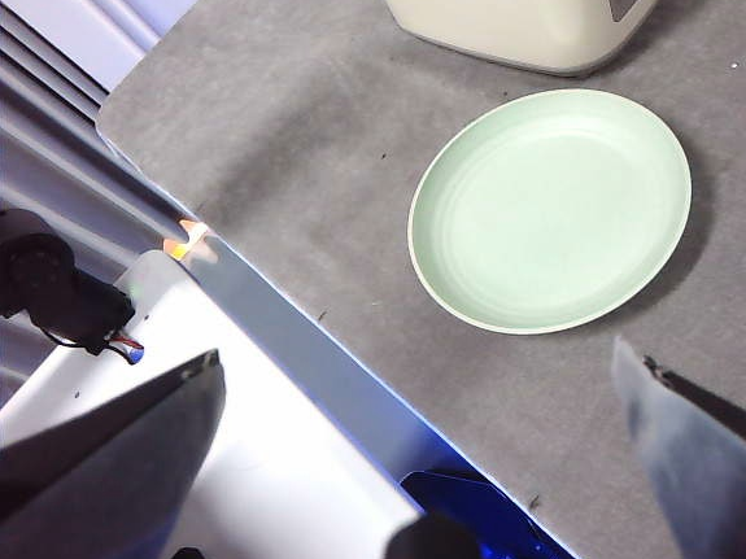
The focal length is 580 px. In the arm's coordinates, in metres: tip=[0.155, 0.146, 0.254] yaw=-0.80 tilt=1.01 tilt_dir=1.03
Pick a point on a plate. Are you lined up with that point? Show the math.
Plate: pixel (550, 208)
Where the gripper would land if lowered straight down: (582, 529)
Gap right in the image ≈ 0.009 m (measured parallel to the ground, though from here the point appears left of the landing spot)
Gap up in the image ≈ 0.210 m
Image right, in the arm's axes = (cos(yaw), sin(yaw)) = (cos(-0.80), sin(-0.80)) = (0.697, -0.717)
Image up, in the arm's axes = (-sin(yaw), cos(yaw)) = (0.717, 0.697)
Move = gap right · image right + gap up · image up = 0.009 · (0.697, -0.717) + 0.210 · (0.717, 0.697) = (0.157, 0.140) m
Target = tip + move = (0.155, 0.146) + (0.157, 0.140) = (0.312, 0.286) m
Length of the move = √(0.157² + 0.140²) = 0.210 m
Lined up (within 0.02 m)? 0.210 ≥ 0.02, so no
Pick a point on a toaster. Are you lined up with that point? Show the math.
Toaster: pixel (553, 7)
Where the gripper would land if lowered straight down: (582, 529)
Gap right in the image ≈ 0.039 m (measured parallel to the ground, though from here the point appears left of the landing spot)
Gap up in the image ≈ 0.312 m
Image right, in the arm's axes = (cos(yaw), sin(yaw)) = (cos(-0.80), sin(-0.80)) = (0.697, -0.717)
Image up, in the arm's axes = (-sin(yaw), cos(yaw)) = (0.717, 0.697)
Move = gap right · image right + gap up · image up = 0.039 · (0.697, -0.717) + 0.312 · (0.717, 0.697) = (0.251, 0.190) m
Target = tip + move = (0.155, 0.146) + (0.251, 0.190) = (0.406, 0.336) m
Length of the move = √(0.251² + 0.190²) = 0.315 m
Lined up (within 0.02 m)? 0.315 ≥ 0.02, so no
